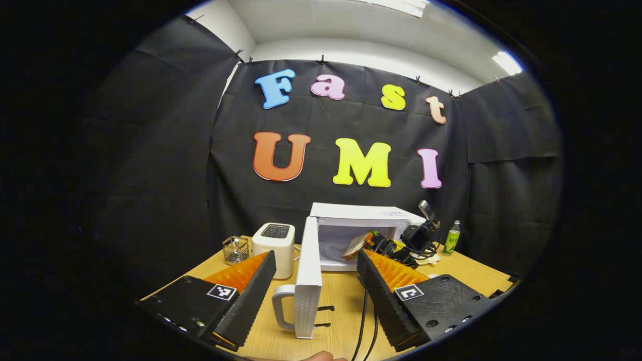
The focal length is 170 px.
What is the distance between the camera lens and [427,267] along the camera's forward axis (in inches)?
18.36

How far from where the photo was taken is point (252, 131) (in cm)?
80.1

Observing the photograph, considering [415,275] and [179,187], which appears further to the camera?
[179,187]

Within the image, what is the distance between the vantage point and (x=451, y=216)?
0.835 metres

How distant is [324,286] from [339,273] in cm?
9.4

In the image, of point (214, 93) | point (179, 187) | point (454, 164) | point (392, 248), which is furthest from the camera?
point (454, 164)

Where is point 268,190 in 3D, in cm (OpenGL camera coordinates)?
(-26.5, -5.6, -80.2)

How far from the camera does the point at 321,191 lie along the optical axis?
2.761ft

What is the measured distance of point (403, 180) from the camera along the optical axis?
855mm

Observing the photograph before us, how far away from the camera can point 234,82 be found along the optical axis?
0.758 metres

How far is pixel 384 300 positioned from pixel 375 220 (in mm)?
411

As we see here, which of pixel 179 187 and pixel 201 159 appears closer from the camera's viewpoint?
pixel 179 187

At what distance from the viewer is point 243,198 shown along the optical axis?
779 mm

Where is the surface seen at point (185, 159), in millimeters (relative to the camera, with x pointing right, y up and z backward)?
(-633, 114, -569)

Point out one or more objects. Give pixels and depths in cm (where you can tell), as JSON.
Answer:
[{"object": "small wire basket", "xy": [235, 249]}, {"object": "table", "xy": [343, 298], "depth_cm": 33.3}, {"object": "white microwave", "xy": [364, 221], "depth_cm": 45.3}, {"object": "sandwich", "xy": [354, 246]}, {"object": "white toaster", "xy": [273, 244], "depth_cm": 40.0}]

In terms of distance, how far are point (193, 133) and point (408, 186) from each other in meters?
1.192

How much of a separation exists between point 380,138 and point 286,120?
0.546 m

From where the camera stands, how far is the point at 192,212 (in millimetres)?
615
